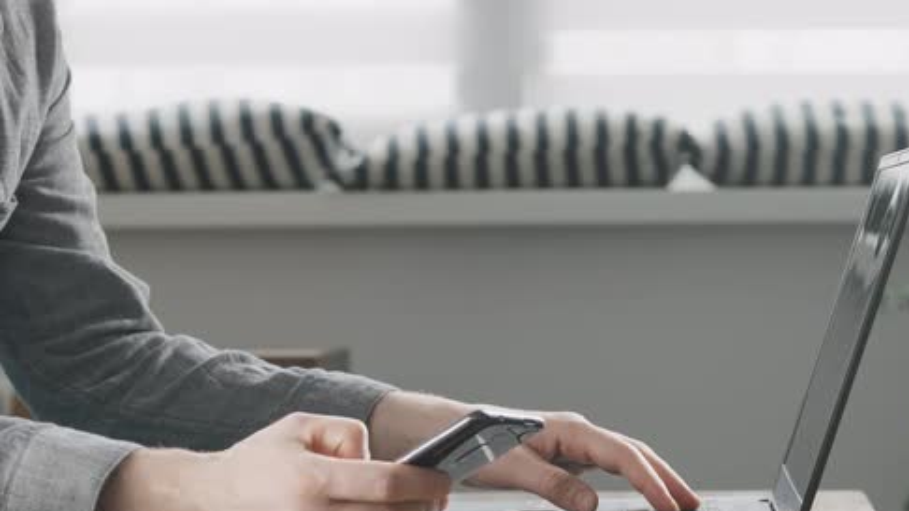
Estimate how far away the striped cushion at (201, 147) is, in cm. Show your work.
Edges: (81, 152), (351, 147)
True size ≈ 36.0 cm
Size in pixels = √((351 - 81)² + (152 - 147)²) = 270 px
Focal length ≈ 2350 px
Depth = focal length · true size / size in pixels = 2350 · 36.0 / 270 = 313.3 cm
